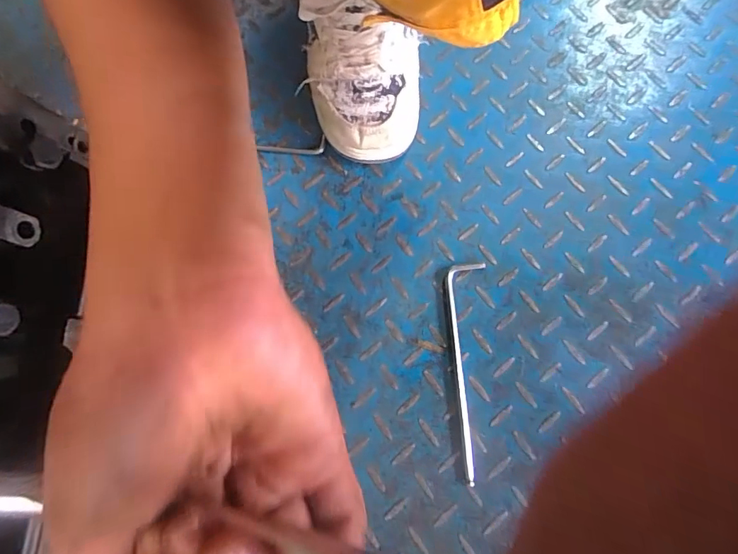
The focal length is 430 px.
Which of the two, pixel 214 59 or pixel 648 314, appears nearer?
pixel 214 59

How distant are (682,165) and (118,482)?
0.478 meters

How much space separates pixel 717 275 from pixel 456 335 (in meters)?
0.232

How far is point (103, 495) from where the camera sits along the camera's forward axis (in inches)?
4.78

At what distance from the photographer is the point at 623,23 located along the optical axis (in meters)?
0.441

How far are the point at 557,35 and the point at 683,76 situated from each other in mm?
136

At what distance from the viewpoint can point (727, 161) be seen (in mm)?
384

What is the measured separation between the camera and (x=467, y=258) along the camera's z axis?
39.3 cm

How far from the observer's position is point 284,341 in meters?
0.142

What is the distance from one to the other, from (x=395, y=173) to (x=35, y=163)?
274 millimetres

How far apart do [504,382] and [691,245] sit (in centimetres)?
21.0

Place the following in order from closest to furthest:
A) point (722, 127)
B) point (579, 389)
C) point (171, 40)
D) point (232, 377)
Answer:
1. point (232, 377)
2. point (171, 40)
3. point (579, 389)
4. point (722, 127)

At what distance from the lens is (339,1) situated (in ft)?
1.236

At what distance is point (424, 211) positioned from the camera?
40.9 cm

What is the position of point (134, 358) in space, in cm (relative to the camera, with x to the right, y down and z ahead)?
(-6.6, 2.3, 12.7)

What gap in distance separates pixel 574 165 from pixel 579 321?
5.99 inches

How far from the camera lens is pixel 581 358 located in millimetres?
355

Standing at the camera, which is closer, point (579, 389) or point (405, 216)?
point (579, 389)

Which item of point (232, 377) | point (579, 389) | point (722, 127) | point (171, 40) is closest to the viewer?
point (232, 377)

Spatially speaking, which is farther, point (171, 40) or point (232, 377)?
point (171, 40)

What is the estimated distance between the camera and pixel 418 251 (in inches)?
15.71

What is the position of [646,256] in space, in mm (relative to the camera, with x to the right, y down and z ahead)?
(246, -18, 369)

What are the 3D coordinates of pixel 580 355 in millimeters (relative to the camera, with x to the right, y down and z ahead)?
(179, 67, 355)
